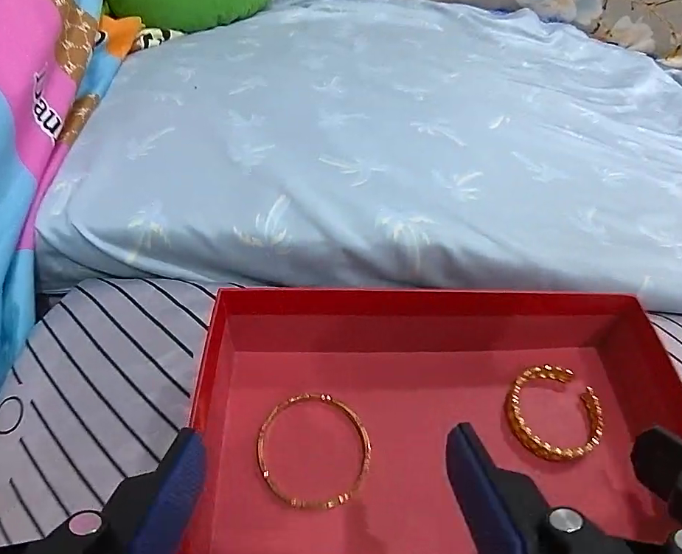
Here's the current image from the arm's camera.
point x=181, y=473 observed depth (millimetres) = 94
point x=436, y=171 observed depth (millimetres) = 337
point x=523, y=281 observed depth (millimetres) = 273
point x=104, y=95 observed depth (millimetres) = 439
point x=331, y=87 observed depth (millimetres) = 452
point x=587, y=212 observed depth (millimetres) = 320
